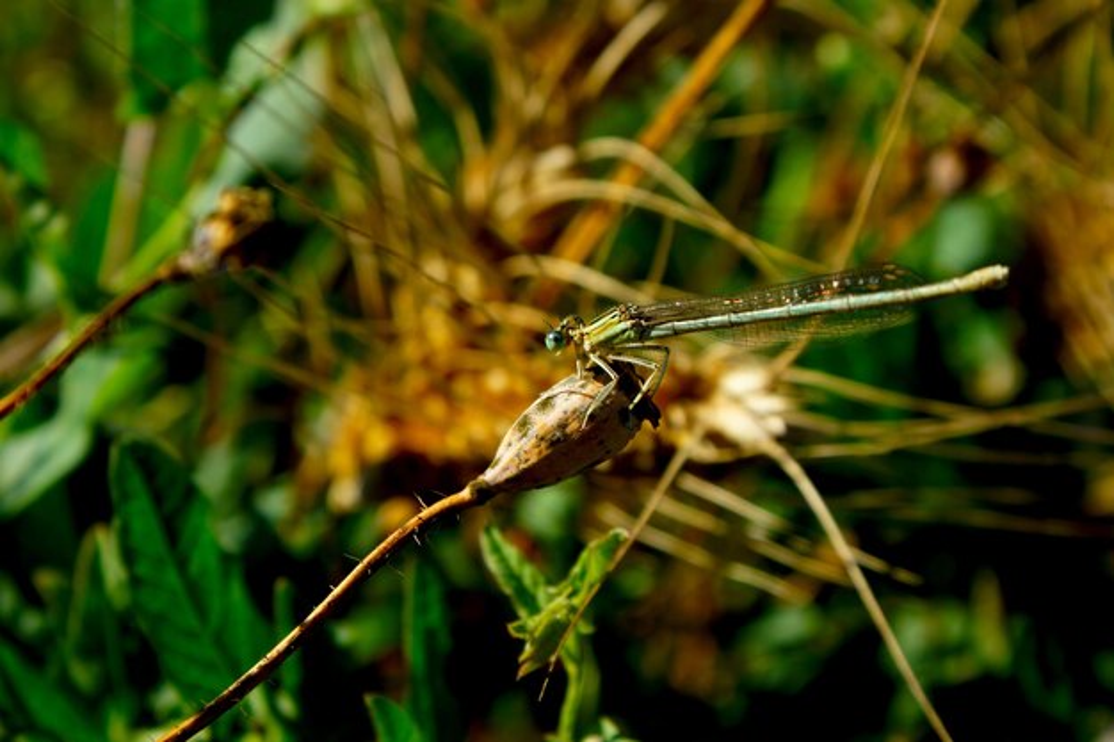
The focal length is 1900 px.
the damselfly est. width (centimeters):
0.5
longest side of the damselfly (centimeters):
4.2
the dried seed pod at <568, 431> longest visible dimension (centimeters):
1.4
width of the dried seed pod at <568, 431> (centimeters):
0.6
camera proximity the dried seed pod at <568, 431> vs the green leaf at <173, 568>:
dried seed pod
